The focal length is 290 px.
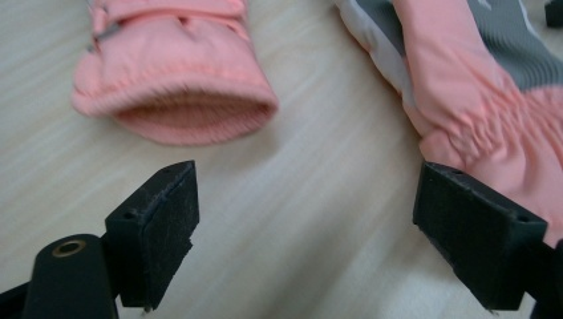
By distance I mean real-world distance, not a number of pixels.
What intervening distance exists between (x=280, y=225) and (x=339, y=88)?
9.0 cm

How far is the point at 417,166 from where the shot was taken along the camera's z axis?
5.96 inches

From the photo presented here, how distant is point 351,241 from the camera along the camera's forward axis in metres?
0.134

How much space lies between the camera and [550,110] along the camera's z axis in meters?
0.122

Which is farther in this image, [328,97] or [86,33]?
[86,33]

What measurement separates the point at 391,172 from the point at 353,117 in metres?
0.037

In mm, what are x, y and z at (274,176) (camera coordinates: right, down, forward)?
(-3, 9, 148)

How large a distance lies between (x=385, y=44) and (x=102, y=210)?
17.4cm

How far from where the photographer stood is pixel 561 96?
5.02 inches

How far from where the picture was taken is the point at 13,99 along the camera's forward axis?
0.167 metres

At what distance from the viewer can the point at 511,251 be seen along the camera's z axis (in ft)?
0.203

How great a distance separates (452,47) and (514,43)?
0.040 meters

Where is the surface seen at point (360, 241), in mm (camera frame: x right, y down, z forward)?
(38, 38, 134)

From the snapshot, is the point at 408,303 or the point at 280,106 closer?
the point at 408,303

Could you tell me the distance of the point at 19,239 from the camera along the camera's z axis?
133 mm

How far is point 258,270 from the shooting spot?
5.04 inches

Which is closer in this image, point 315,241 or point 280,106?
point 315,241
